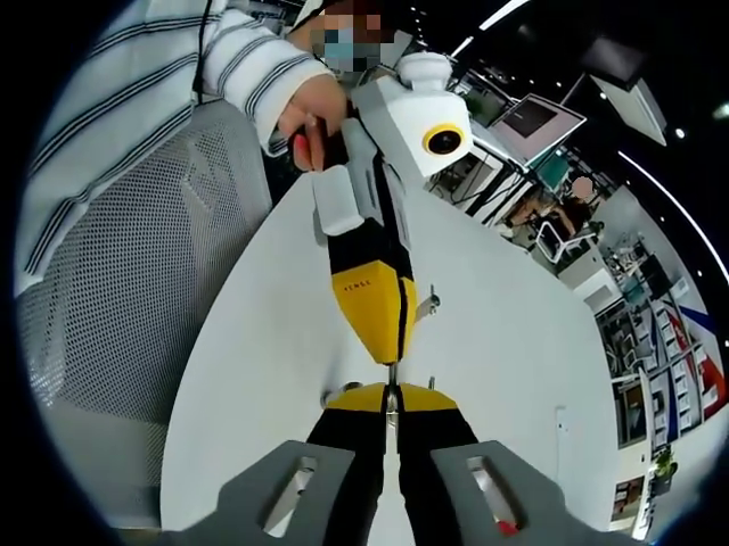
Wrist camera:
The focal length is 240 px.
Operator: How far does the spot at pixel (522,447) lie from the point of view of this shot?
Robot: ~0.249 m.
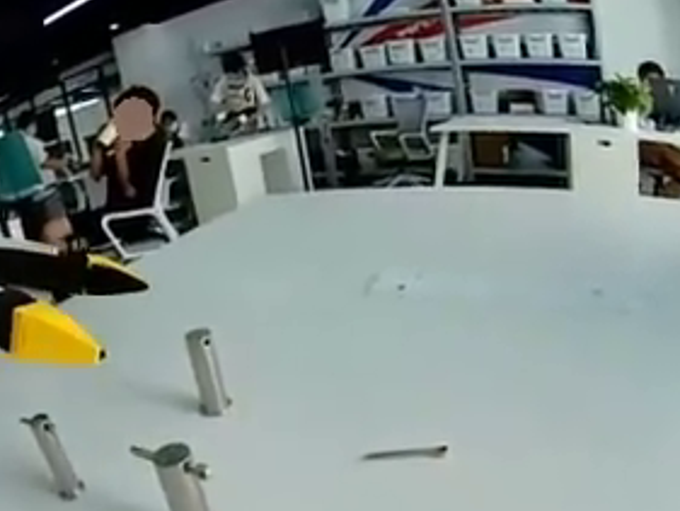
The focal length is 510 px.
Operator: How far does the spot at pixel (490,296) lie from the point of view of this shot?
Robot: ~0.525 m.
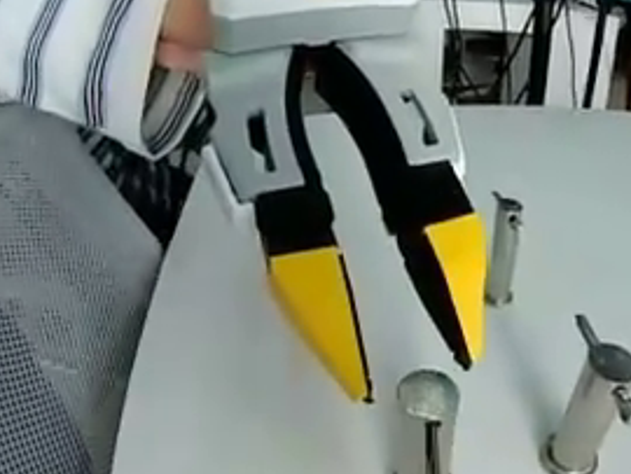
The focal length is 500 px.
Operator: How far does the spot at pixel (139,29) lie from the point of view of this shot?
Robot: ~0.216 m.
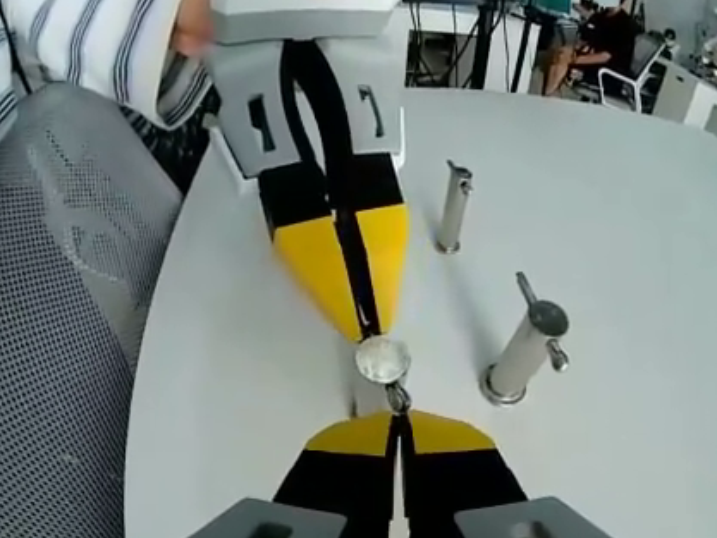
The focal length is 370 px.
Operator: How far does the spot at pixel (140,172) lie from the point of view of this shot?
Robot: ~0.261 m.
